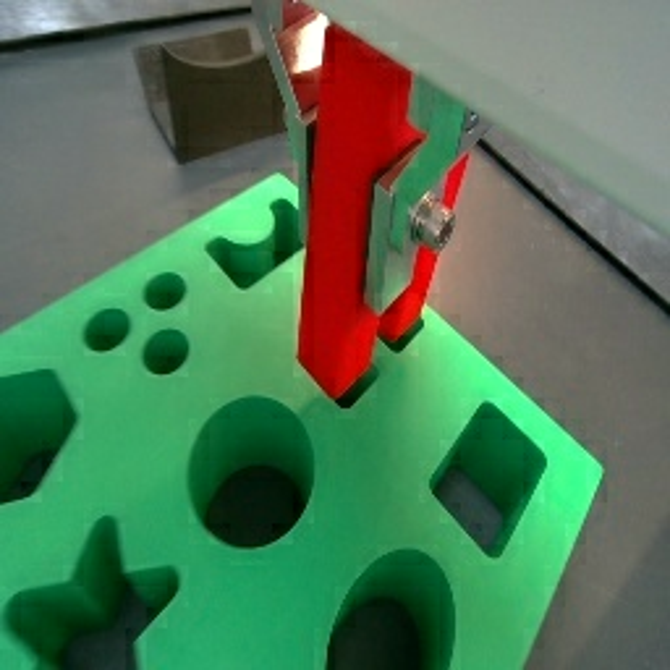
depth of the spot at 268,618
Approximately 143 millimeters.

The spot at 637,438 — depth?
Approximately 259 millimeters.

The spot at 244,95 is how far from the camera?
Approximately 363 millimeters.

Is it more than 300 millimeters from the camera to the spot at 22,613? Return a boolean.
False

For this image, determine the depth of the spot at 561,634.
Approximately 196 millimeters.

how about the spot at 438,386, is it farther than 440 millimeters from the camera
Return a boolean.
False

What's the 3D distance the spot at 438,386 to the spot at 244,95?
Approximately 273 millimeters.

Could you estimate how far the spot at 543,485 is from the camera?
Approximately 180 millimeters.

